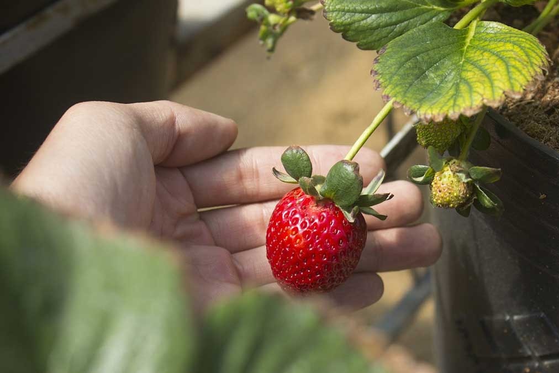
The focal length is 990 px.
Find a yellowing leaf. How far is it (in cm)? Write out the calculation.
Location: (458, 68)
Edge pixels: (375, 78), (547, 57)
Apparent size = sqrt((547 - 375)^2 + (78 - 57)^2) = 173 px
Real size ≈ 6.0 cm
Depth = focal length * real size / apparent size = 990 * 6.0 / 173 = 34.3 cm
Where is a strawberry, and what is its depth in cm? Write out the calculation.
Location: (319, 224)
Edge pixels: (298, 293), (339, 161)
Apparent size = sqrt((339 - 298)^2 + (293 - 161)^2) = 138 px
Real size ≈ 5.0 cm
Depth = focal length * real size / apparent size = 990 * 5.0 / 138 = 35.9 cm
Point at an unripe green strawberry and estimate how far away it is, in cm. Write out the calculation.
Location: (438, 134)
Edge pixels: (416, 138), (464, 128)
Apparent size = sqrt((464 - 416)^2 + (138 - 128)^2) = 49 px
Real size ≈ 1.7 cm
Depth = focal length * real size / apparent size = 990 * 1.7 / 49 = 34.3 cm
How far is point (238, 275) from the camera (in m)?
0.441
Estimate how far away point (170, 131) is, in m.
0.420
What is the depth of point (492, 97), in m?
0.324
